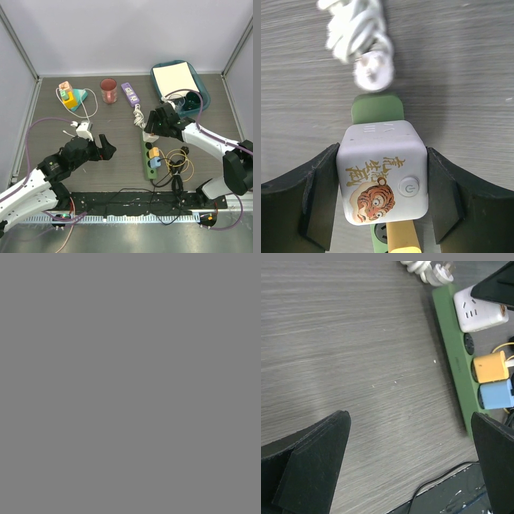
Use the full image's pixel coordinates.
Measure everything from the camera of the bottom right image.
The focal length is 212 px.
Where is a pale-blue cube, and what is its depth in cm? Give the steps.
Position in the image: (496, 394)
Edges: (480, 399), (511, 392)
Apparent size = √((511 - 480)² + (399 - 392)²) = 32 px
Actual size ≈ 4.7 cm
Distance = focal length · actual size / apparent size = 212 · 4.7 / 32 = 31.1 cm
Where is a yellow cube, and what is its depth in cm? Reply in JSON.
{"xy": [490, 367], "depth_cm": 32.0}
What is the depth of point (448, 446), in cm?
34.8
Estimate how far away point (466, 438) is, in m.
0.369
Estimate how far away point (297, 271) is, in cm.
25.9
